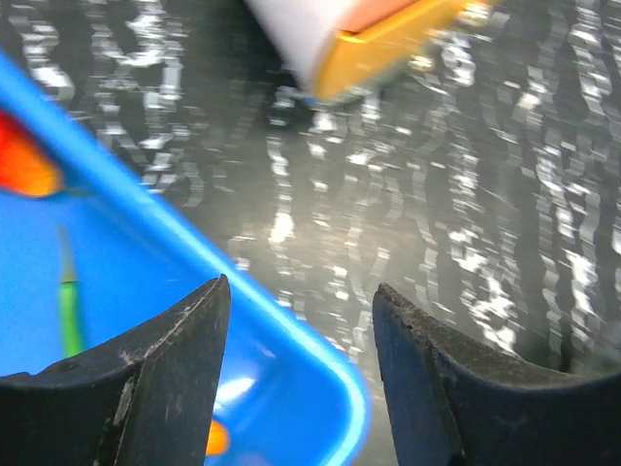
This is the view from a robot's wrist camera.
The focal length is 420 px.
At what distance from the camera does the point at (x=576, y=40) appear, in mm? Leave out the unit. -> 463
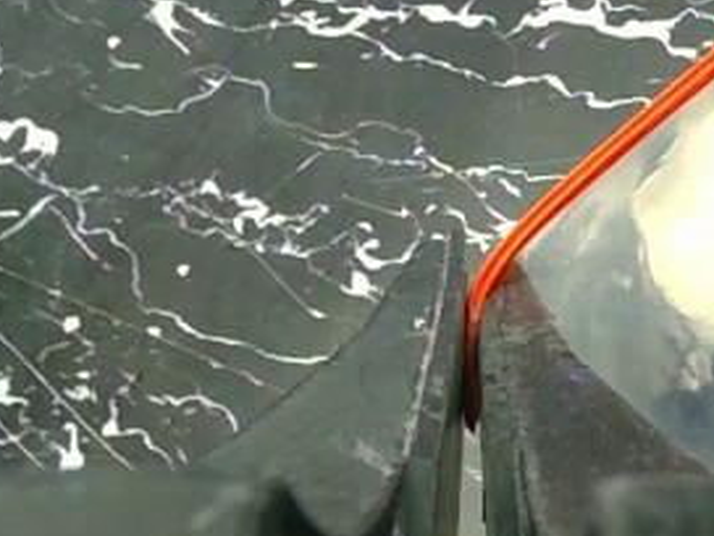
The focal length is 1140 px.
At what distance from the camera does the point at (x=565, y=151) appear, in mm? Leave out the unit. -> 439
